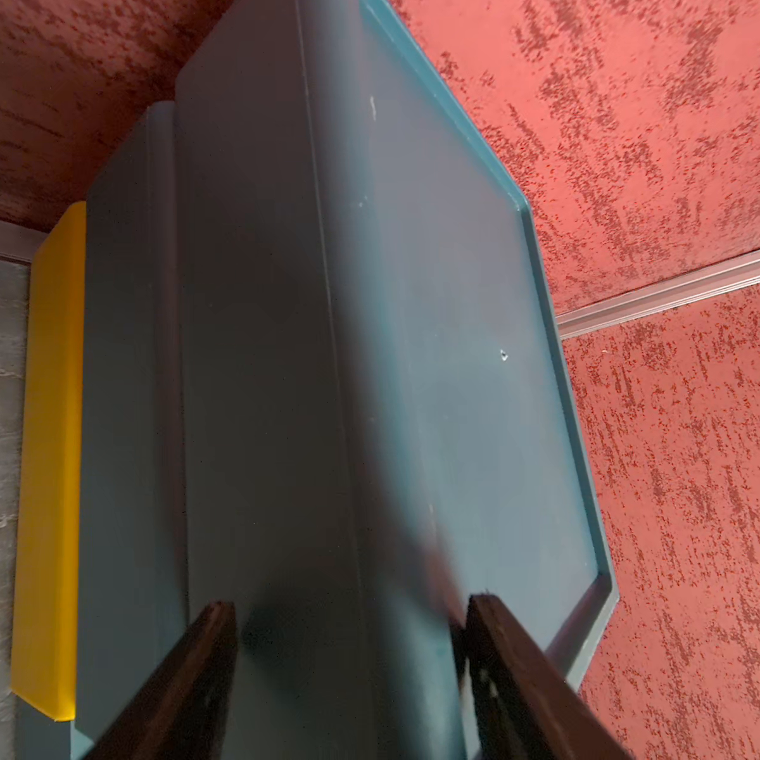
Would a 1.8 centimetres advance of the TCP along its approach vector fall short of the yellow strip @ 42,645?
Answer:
yes
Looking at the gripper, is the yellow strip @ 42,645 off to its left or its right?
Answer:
I'm going with left.
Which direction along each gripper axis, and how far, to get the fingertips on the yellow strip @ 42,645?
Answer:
It's 12.2 centimetres left, 7.7 centimetres down and 4.3 centimetres forward in the gripper's frame.
